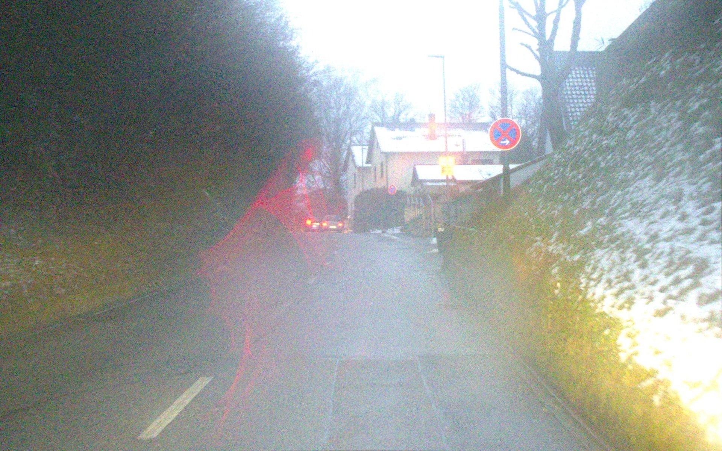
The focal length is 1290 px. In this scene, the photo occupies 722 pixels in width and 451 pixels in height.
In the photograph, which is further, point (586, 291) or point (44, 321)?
point (44, 321)

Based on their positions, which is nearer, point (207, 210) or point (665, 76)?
point (665, 76)

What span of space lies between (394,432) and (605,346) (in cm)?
164

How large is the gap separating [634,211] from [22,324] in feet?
26.9

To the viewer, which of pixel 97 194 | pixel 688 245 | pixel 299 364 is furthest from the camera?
pixel 97 194

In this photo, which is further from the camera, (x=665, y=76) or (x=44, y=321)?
(x=44, y=321)

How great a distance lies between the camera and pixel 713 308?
7741mm

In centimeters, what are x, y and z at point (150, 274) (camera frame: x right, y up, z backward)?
(-395, -102, -2451)

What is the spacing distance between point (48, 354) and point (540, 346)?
5.60 meters

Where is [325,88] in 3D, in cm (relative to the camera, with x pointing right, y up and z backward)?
(-101, 399, -3896)

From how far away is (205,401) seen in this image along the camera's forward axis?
10.0m

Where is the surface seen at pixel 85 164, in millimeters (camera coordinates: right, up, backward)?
(-5500, 1125, -25997)

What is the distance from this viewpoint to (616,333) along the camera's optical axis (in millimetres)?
9058

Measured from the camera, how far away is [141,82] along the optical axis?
2837 cm

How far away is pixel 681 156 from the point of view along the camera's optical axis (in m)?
11.6

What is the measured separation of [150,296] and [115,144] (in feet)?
21.2

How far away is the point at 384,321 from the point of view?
17605mm

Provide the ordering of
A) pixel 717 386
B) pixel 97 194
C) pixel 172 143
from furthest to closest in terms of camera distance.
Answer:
pixel 172 143 → pixel 97 194 → pixel 717 386

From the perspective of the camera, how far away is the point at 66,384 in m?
11.2

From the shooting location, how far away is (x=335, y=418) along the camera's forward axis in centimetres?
942

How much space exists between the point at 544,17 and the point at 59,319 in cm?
1376

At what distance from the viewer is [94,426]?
30.6 feet

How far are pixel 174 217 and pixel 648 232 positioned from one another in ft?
77.3
